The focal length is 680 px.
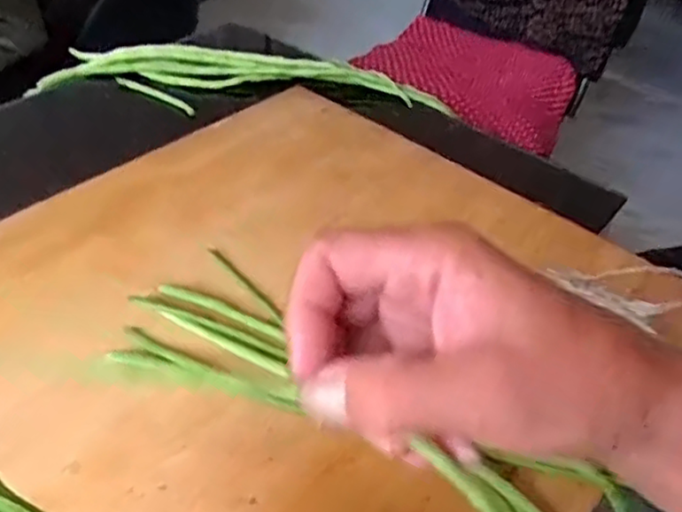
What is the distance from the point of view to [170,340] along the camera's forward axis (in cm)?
48.7

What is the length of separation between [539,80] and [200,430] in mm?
973

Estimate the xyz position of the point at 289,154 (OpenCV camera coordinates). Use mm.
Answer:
(-50, -97, 647)

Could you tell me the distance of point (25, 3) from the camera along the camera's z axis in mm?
1106

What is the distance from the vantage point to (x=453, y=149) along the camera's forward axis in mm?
818

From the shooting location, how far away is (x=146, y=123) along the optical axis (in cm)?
82.1

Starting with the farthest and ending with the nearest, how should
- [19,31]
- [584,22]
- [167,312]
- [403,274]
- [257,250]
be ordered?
[584,22]
[19,31]
[257,250]
[167,312]
[403,274]

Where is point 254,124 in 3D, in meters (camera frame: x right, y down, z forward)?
(-0.088, -0.135, 0.693)

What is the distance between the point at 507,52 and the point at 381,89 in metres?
0.489

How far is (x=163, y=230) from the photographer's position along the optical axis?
55.9 cm

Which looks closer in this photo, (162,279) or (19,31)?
(162,279)

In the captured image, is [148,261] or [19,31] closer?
[148,261]

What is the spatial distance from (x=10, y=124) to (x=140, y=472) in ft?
1.922

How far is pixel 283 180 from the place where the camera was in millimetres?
620

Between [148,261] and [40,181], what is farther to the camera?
[40,181]

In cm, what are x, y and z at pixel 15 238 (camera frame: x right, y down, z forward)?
(-25.4, -1.3, 52.8)

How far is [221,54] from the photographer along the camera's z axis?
80.7cm

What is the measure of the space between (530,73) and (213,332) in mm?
900

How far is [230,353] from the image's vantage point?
480 mm

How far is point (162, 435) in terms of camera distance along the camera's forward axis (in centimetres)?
43.5

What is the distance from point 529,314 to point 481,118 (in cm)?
113.0

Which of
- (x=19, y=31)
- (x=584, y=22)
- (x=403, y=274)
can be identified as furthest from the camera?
(x=584, y=22)

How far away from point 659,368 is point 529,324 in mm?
50
